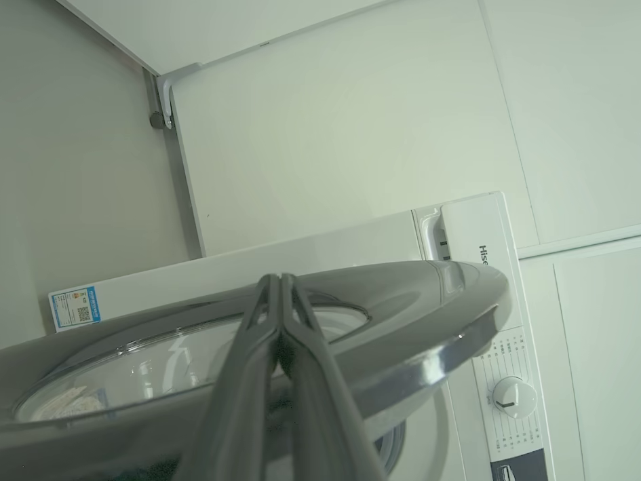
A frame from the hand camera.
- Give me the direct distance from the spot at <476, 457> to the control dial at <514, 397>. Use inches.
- Close to 4.4 in.
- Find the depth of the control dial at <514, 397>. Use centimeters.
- Depth: 50.7 cm.
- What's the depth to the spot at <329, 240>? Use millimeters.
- Its depth is about 490 mm.
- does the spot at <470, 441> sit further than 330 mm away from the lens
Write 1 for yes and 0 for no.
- 1
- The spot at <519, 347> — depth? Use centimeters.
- Roughly 51.4 cm.
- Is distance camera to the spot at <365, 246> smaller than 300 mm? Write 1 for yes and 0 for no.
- 0
